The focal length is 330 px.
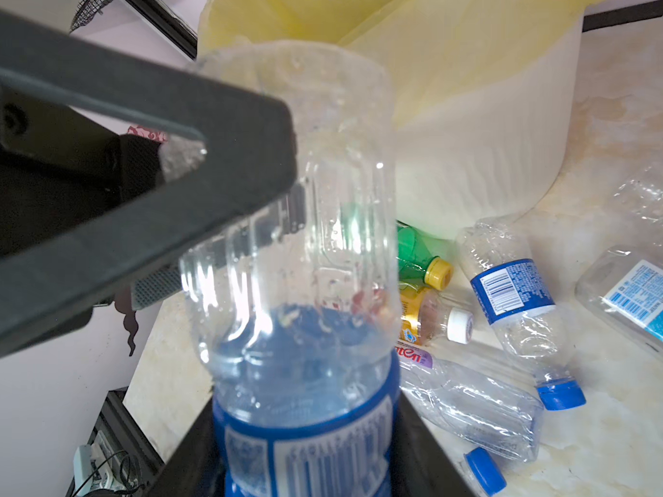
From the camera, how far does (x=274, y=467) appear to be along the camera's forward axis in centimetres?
6.5

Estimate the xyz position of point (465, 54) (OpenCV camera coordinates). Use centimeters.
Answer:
(6.0, -8.3, 14.7)

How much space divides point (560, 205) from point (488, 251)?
9.7 cm

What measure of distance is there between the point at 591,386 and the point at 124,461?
0.706 metres

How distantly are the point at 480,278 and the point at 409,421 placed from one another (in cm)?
26.8

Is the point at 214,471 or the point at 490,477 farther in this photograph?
the point at 490,477

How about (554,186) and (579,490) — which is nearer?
(579,490)

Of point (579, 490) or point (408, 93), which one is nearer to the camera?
point (408, 93)

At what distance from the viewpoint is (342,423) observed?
67mm

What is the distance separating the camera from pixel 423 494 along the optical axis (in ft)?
0.226

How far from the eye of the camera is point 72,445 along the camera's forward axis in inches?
26.52

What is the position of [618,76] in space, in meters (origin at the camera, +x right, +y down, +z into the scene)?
(0.301, -0.171, 0.355)

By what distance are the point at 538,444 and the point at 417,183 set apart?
0.240 meters

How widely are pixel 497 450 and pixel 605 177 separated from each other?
262mm

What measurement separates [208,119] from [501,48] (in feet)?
0.511

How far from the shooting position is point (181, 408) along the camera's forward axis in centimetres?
56.5

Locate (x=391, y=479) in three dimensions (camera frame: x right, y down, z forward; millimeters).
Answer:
(14, 51, 84)

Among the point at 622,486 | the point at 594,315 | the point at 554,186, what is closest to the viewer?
the point at 622,486

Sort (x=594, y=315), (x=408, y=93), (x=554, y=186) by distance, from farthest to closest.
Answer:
(x=554, y=186)
(x=594, y=315)
(x=408, y=93)

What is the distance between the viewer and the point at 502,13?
134 mm

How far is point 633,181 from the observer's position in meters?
0.325

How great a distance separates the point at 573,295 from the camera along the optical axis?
32.7 centimetres

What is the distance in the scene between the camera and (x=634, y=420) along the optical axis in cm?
28.6
